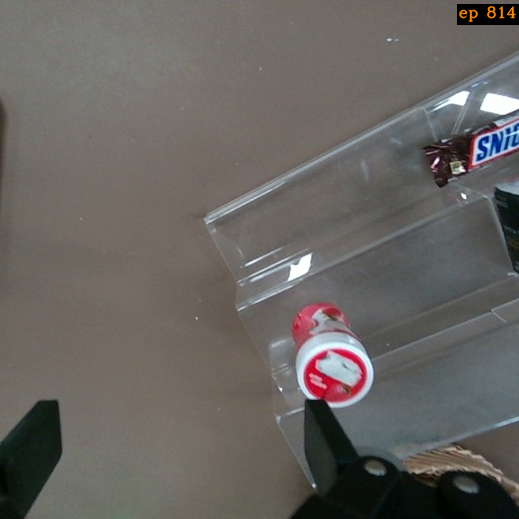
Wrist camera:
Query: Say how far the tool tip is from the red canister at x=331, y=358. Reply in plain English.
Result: The straight-line distance between the gripper tips and the red canister at x=331, y=358 is 17.4 cm.
